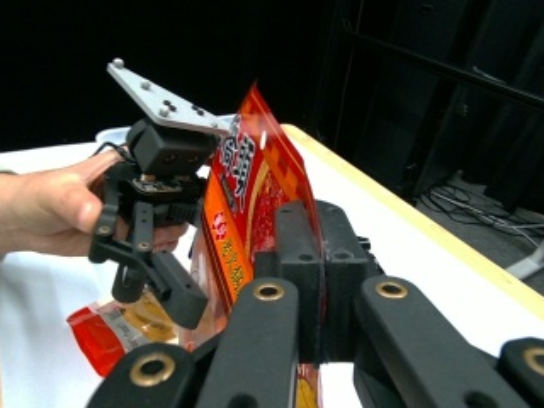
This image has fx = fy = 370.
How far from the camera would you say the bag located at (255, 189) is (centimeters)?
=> Around 14 centimeters.
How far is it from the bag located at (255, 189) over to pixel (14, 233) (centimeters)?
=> Around 23 centimeters.
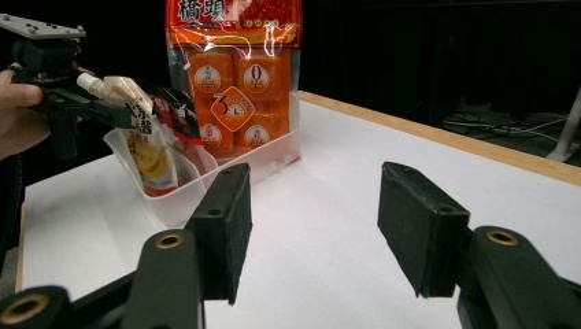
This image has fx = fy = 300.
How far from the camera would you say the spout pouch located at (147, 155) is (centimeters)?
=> Around 36 centimeters.
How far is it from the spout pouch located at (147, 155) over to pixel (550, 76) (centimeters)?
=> Around 210 centimeters.
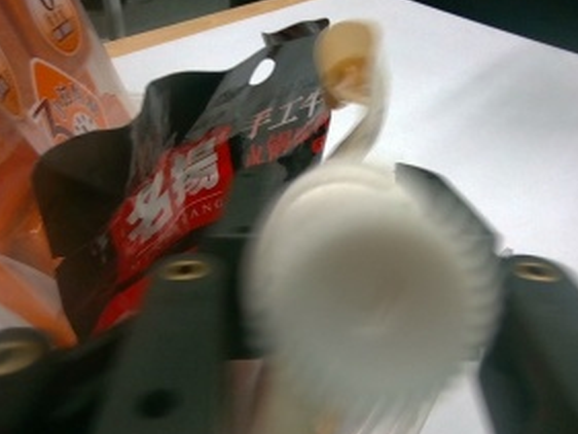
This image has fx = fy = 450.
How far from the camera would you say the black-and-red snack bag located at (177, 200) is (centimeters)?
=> Around 11 centimeters.
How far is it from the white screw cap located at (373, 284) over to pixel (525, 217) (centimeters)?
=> Around 26 centimeters.
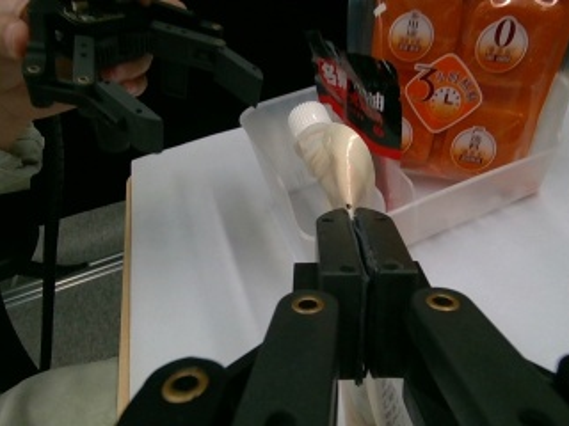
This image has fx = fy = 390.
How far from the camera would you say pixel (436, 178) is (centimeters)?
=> Around 35 centimeters.
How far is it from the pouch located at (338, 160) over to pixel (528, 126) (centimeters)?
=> Around 22 centimeters.
